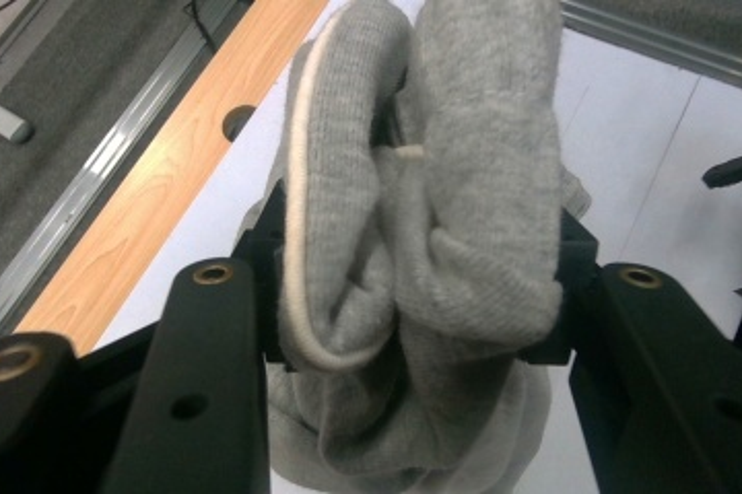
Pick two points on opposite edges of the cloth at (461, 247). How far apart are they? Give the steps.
True size ≈ 4.6 cm
Opposite edges: (287, 237), (556, 253)
Size in the image = √((556 - 287)² + (253 - 237)²) = 269 px
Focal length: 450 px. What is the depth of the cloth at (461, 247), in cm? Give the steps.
Distance from the camera = focal length × true size / size in the image = 450 × 4.6 / 269 = 7.7 cm
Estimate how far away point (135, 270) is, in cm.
46.3
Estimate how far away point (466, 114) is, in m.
0.073
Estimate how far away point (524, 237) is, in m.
0.072
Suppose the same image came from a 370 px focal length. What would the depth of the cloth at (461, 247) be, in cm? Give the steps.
Distance from the camera = focal length × true size / size in the image = 370 × 4.6 / 269 = 6.3 cm
